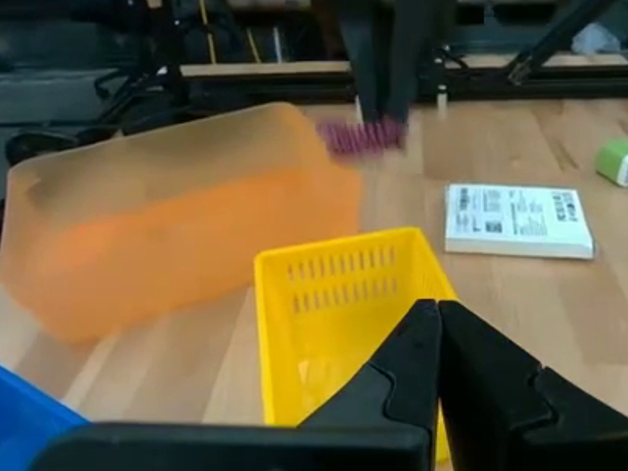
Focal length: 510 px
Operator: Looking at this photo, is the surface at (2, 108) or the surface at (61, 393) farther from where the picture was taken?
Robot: surface at (2, 108)
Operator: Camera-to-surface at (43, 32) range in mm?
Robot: 3560
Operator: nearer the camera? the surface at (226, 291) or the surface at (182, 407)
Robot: surface at (182, 407)
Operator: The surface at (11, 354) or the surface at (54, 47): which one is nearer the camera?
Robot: surface at (11, 354)
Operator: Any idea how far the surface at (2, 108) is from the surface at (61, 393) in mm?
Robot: 3537
